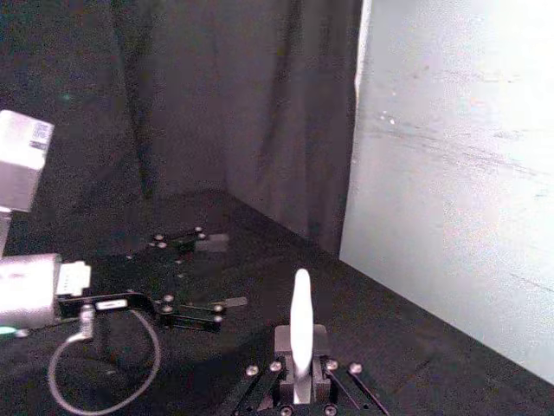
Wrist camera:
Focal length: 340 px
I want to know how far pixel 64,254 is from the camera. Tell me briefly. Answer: Roughly 0.555 metres.
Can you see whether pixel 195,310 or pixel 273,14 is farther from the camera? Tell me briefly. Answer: Pixel 273,14 lies farther out.
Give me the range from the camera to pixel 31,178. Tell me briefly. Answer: Roughly 0.183 metres.
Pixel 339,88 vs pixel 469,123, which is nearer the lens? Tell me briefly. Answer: Pixel 469,123.
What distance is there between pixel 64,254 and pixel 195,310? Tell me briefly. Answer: I'd say 0.384 metres.
